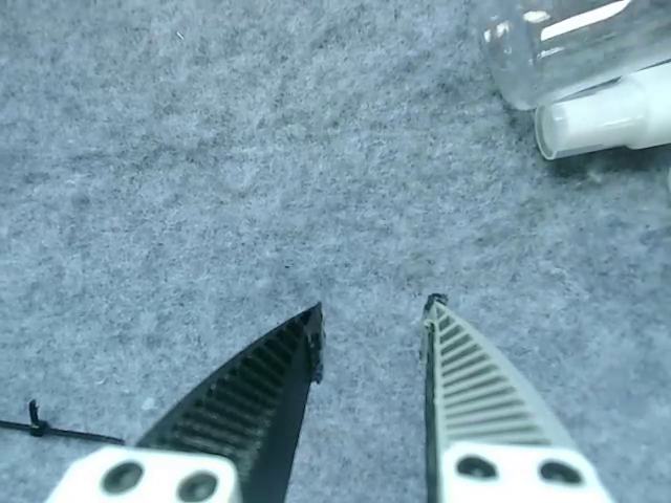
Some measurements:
From the viewpoint of this photo, point [439, 25] is 16.1 cm away.
The camera's distance to point [343, 359] comes out to 16.6 cm.
Depth-wise, of point [56, 334] and point [618, 47], the nearer is point [618, 47].
The depth of point [612, 459] is 15.2 cm.
A straight line from point [251, 406] to point [439, 25] would be 13.7 cm long.
The camera is separated from point [251, 406] by 9.2 cm.
In the real scene, point [343, 359] and point [612, 459] are separated by 9.2 cm, point to point.
